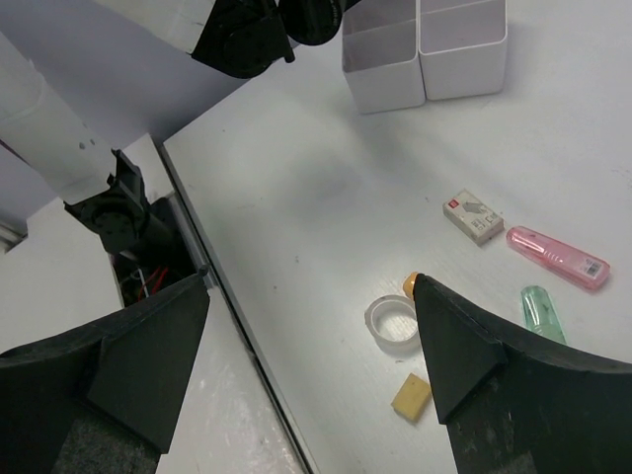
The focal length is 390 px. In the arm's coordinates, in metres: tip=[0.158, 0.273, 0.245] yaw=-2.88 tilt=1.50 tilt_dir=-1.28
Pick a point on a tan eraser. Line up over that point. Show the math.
Tan eraser: at (409, 402)
Where the gripper would land: (414, 403)
Offset right in the image ≈ -0.005 m
Offset up in the image ≈ 0.000 m
Image right, in the arm's axes = (cos(yaw), sin(yaw)) = (cos(-2.88), sin(-2.88)) = (-0.966, -0.259)
Image up, in the arm's axes = (-sin(yaw), cos(yaw)) = (0.259, -0.966)
Move = offset right × image right + offset up × image up = -0.005 × (-0.966, -0.259) + 0.000 × (0.259, -0.966) = (0.005, 0.001) m
Target = tip + move = (0.158, 0.273) + (0.005, 0.001) = (0.163, 0.274) m
Distance to move = √(0.005² + 0.001²) = 0.005 m
Lined up before moving (within 0.02 m)? 0.005 < 0.02, so yes
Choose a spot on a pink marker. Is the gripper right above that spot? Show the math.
Pink marker: at (576, 266)
Where the gripper would land: (414, 403)
Offset right in the image ≈ 0.149 m
Offset up in the image ≈ 0.096 m
Image right, in the arm's axes = (cos(yaw), sin(yaw)) = (cos(-2.88), sin(-2.88)) = (-0.966, -0.259)
Image up, in the arm's axes = (-sin(yaw), cos(yaw)) = (0.259, -0.966)
Move = offset right × image right + offset up × image up = 0.149 × (-0.966, -0.259) + 0.096 × (0.259, -0.966) = (-0.119, -0.131) m
Target = tip + move = (0.158, 0.273) + (-0.119, -0.131) = (0.039, 0.142) m
Distance to move = √((-0.119)² + (-0.131)²) = 0.177 m
Lined up (within 0.02 m)? 0.177 ≥ 0.02, so no
